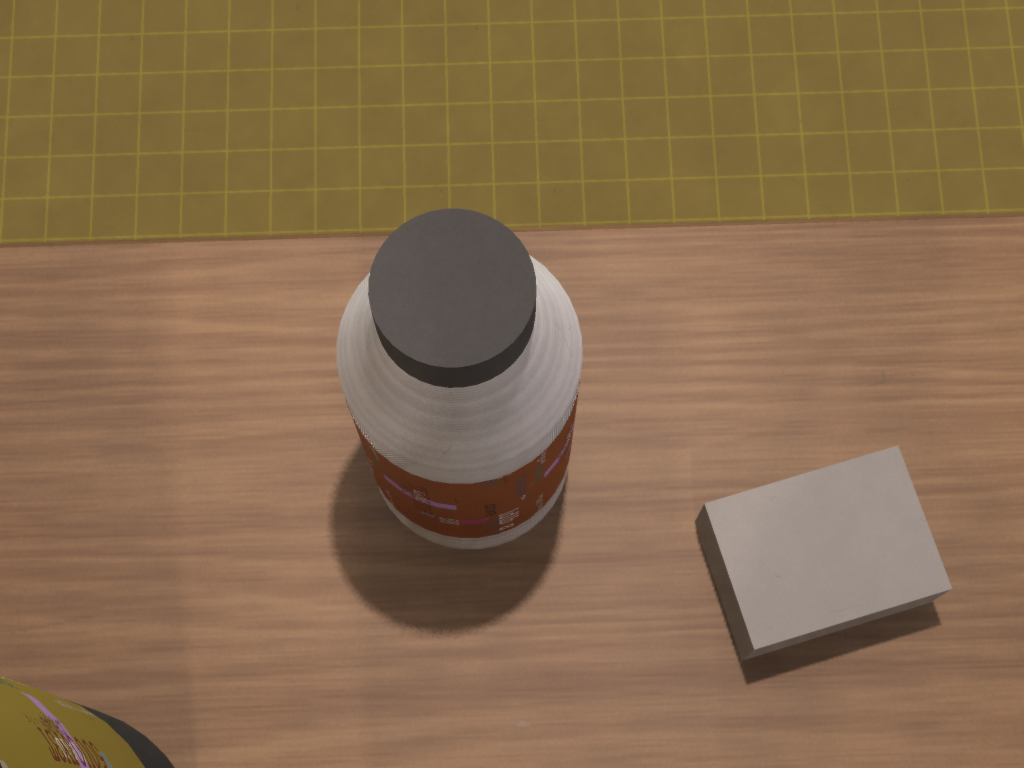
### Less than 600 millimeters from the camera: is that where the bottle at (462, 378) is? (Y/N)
Y

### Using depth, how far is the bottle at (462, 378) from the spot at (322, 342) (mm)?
131 millimeters

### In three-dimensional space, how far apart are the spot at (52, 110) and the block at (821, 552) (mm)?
1042 millimeters

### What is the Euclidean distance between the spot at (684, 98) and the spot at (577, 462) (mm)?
927 millimeters

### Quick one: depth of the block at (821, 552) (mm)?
383 millimeters

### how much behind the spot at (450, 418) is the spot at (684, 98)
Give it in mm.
987 millimeters

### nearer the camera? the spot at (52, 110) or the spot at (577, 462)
the spot at (577, 462)

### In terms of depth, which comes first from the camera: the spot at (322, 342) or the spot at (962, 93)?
the spot at (322, 342)

